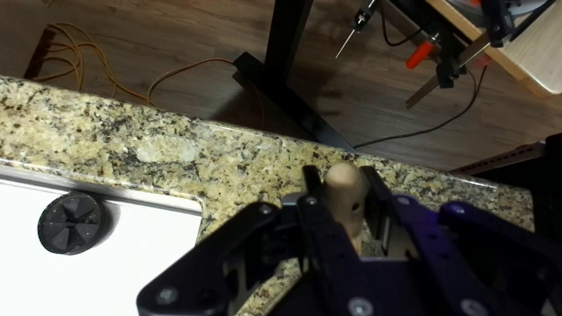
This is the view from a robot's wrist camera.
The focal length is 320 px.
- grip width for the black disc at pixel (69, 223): 87 mm
